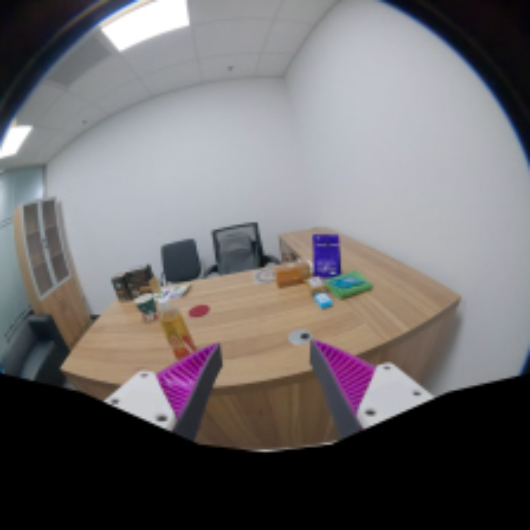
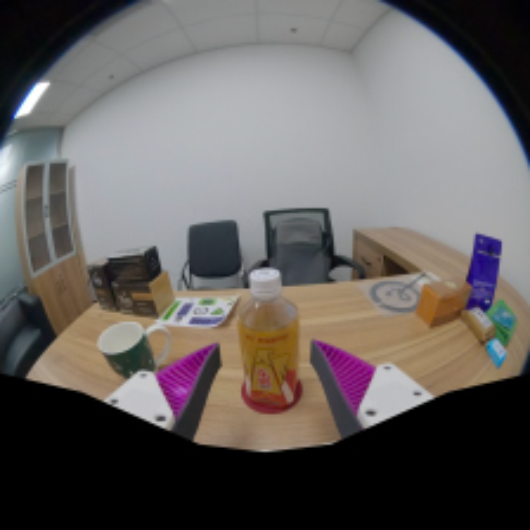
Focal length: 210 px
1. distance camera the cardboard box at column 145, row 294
17.1 inches, roughly.
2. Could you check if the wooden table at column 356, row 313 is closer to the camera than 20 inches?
Yes
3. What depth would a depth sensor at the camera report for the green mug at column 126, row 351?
8.3 inches from the camera.
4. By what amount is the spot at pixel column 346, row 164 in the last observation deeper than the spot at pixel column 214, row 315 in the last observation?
That's about 39.0 inches.
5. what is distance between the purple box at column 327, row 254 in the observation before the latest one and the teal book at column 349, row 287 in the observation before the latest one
Looks like 7.4 inches.
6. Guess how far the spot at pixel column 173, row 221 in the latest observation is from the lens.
62.0 inches.
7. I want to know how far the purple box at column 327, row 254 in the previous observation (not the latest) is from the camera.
Approximately 34.1 inches.
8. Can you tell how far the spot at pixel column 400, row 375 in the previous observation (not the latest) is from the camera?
Its depth is about 2.9 inches.
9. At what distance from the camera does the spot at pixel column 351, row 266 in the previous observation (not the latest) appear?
The spot at pixel column 351, row 266 in the previous observation (not the latest) sits about 39.1 inches away.
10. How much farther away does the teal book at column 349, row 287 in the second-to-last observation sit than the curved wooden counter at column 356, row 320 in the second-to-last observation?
By about 5.9 inches.
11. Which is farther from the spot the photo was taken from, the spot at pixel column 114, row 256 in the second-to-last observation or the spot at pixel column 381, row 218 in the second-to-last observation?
The spot at pixel column 114, row 256 in the second-to-last observation is more distant.
